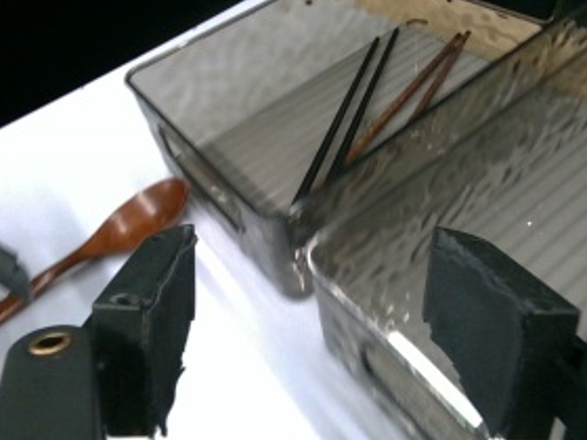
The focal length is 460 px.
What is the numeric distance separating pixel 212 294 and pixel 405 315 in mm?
106

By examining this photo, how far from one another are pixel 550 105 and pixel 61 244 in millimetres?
303

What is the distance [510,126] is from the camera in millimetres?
224

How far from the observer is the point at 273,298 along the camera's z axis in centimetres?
25.2

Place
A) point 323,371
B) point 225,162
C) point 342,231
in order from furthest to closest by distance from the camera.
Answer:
point 225,162 > point 323,371 > point 342,231

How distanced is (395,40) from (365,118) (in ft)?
0.329

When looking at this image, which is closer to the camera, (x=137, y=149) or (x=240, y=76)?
(x=240, y=76)

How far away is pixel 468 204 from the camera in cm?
25.5

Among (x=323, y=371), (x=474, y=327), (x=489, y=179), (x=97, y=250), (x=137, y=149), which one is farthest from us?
(x=137, y=149)

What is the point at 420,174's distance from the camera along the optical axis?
0.640ft

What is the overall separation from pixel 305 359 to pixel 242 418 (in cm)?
4.1

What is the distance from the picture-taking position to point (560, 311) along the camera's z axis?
0.070m

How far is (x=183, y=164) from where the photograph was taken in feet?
0.884

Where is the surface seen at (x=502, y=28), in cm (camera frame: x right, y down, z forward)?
(15.6, -14.4, 35.1)

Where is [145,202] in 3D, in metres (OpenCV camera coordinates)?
(-0.095, -0.011, 0.286)

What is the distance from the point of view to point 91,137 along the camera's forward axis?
1.199 ft

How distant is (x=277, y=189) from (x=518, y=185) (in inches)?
5.75

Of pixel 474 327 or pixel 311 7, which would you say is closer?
pixel 474 327

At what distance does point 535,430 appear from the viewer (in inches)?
3.04

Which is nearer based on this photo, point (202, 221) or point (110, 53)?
point (202, 221)

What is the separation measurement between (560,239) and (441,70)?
16.6 centimetres

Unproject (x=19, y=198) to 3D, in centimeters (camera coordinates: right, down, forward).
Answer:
(-20.8, -1.7, 33.2)

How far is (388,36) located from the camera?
1.288 ft
